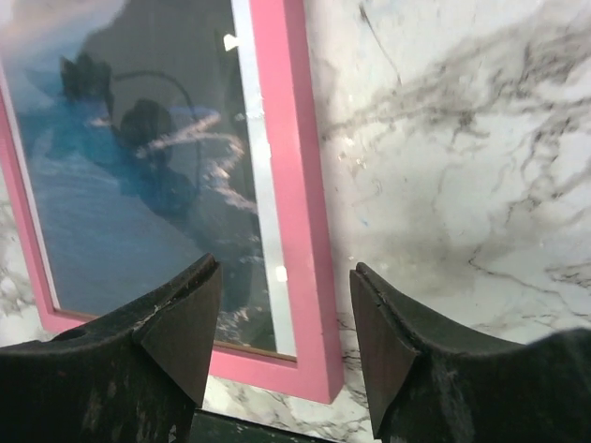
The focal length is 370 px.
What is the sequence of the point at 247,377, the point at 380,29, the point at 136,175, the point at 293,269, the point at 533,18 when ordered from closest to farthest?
1. the point at 533,18
2. the point at 380,29
3. the point at 293,269
4. the point at 247,377
5. the point at 136,175

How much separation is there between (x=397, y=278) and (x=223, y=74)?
0.16m

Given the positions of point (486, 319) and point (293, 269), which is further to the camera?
point (293, 269)

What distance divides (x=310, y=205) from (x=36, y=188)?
0.30 metres

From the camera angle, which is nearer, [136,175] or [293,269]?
[293,269]

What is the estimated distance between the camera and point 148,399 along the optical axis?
8.1 cm

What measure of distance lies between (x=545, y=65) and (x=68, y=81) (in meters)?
0.32

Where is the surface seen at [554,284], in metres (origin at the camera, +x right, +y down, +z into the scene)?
(0.116, 0.028, 0.161)

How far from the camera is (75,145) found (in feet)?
0.99

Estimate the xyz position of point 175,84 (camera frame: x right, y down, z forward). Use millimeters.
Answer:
(-79, -90, 241)

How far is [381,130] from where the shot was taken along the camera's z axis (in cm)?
18.6

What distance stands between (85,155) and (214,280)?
21.9 centimetres

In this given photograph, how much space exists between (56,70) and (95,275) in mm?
175

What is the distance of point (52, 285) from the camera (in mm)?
370

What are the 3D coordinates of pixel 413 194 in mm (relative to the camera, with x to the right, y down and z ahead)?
(60, -14, 185)

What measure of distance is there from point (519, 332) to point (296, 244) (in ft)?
0.39

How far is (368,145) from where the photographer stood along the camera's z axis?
0.19 m

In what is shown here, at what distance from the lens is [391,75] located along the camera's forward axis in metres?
0.18

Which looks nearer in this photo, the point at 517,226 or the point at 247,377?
the point at 517,226

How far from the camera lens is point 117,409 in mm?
67

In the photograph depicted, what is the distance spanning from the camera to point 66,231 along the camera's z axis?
0.34 meters

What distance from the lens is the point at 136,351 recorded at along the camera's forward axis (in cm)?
7.5

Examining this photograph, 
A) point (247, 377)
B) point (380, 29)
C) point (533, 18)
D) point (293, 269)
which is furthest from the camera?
point (247, 377)
